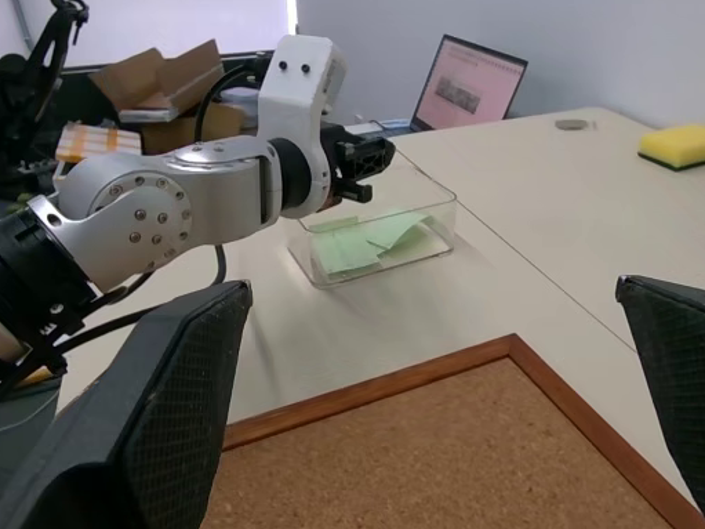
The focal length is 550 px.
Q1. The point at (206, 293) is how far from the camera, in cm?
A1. Around 9.0 centimetres.

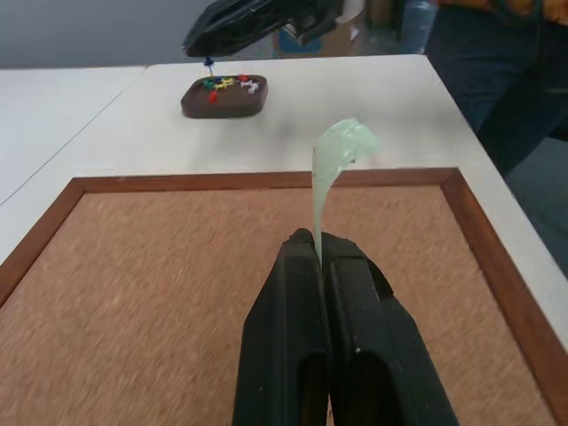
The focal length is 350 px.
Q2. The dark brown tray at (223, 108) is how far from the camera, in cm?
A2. Around 36.6 centimetres.

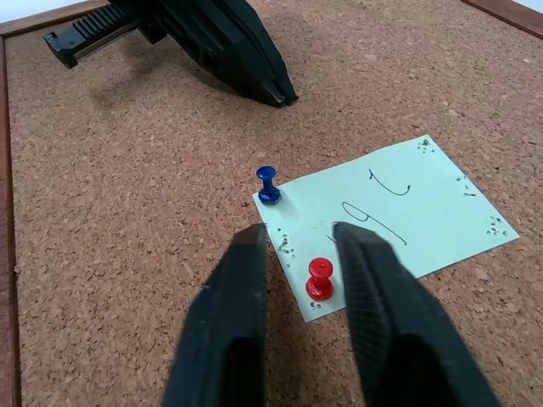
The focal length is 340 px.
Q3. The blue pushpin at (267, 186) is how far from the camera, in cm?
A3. Around 11.7 centimetres.

